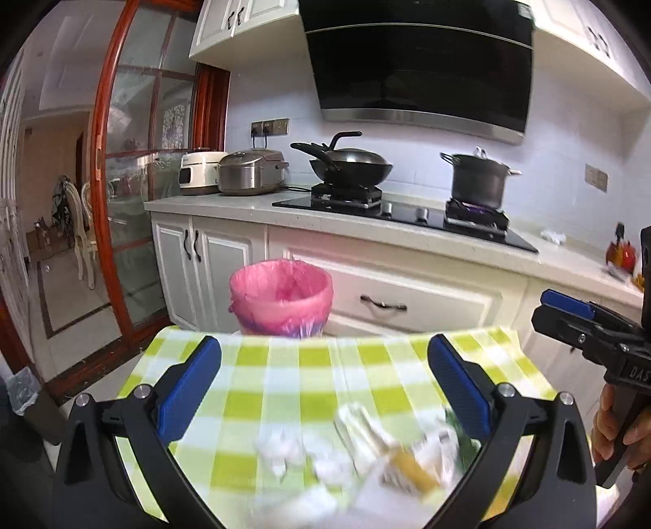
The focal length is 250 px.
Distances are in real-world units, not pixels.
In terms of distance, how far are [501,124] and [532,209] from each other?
0.412 m

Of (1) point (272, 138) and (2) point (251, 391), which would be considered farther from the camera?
(1) point (272, 138)

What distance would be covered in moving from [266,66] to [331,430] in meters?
1.656

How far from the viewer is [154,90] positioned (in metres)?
0.892

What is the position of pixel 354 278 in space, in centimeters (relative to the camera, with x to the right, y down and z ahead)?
(8.1, 2.8, 66.6)

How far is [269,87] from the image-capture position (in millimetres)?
1139

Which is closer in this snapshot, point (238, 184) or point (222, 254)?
point (222, 254)

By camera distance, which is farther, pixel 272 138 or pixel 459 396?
pixel 272 138

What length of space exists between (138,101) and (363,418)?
161.7 centimetres

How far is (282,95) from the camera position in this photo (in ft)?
3.700

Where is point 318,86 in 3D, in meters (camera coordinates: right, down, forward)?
(-0.025, -0.783, 0.876)

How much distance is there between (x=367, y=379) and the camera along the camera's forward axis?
1.279 ft

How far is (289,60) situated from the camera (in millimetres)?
1033

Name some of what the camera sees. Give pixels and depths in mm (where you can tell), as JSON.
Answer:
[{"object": "green-and-white checked cloth", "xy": [309, 379], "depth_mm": 385}, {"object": "wok", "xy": [350, 163], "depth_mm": 737}, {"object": "stove", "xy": [407, 212]}, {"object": "pot", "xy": [480, 179], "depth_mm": 617}, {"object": "glass sliding door", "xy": [138, 195]}, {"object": "pink bag", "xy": [281, 297]}]

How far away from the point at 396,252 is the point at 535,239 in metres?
0.583

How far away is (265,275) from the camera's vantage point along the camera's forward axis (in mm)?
671

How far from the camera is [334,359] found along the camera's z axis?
434 millimetres

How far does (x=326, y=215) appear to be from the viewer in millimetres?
639
